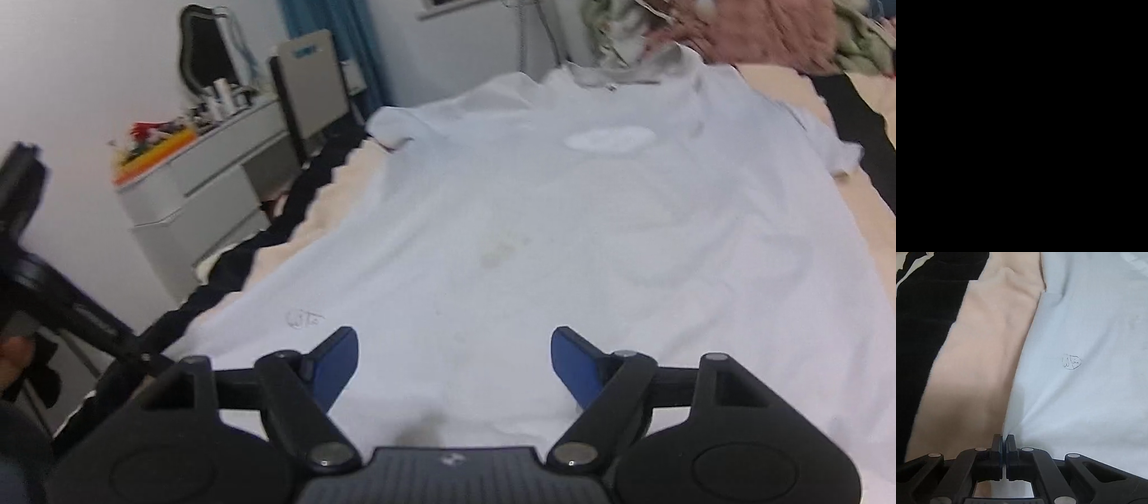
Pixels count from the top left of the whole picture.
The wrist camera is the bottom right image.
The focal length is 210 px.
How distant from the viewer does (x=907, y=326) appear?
20.9 centimetres

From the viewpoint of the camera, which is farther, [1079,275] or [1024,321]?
[1079,275]

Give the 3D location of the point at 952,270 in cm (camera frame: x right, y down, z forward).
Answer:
(-8.9, -14.4, 24.7)

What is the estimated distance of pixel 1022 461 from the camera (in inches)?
4.05

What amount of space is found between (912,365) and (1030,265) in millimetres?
213

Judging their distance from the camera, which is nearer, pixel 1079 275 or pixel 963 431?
pixel 963 431

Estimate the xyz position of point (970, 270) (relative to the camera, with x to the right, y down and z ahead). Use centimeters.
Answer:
(-6.6, -14.6, 25.4)

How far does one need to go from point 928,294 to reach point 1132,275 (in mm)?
385

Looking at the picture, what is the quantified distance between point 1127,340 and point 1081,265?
153mm

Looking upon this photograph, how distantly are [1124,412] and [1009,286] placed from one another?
0.213m

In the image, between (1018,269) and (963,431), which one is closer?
(963,431)

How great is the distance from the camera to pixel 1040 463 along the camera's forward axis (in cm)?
8.9

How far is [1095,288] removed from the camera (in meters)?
0.308

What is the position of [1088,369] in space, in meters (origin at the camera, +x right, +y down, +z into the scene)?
(0.080, -0.011, 0.247)

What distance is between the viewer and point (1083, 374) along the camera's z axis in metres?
0.241

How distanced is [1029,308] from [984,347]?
0.079 metres

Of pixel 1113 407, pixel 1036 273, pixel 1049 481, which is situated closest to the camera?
pixel 1049 481

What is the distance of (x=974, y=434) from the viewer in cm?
19.4

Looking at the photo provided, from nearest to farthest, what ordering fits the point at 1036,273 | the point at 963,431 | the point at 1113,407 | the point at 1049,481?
the point at 1049,481 < the point at 963,431 < the point at 1113,407 < the point at 1036,273

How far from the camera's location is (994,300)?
246mm

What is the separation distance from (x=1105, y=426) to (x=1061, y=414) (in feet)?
0.185

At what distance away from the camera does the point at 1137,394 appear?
0.255 meters

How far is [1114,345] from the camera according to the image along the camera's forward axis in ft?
0.901
